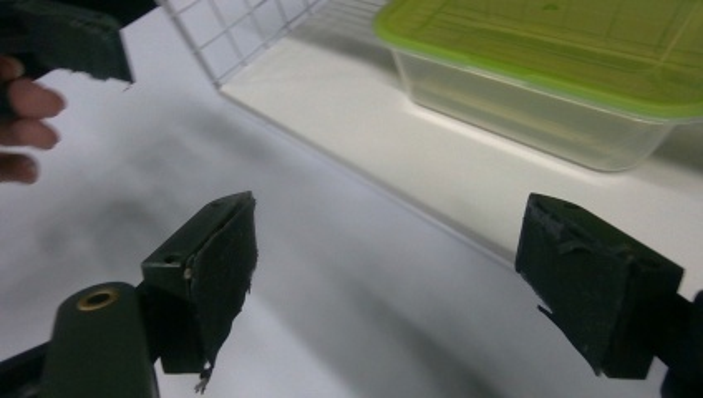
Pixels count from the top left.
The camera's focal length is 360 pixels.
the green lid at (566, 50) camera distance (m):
0.22
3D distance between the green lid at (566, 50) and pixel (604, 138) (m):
0.10
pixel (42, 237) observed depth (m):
0.24
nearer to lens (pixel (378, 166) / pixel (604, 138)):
pixel (604, 138)
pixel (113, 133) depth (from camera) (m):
0.29
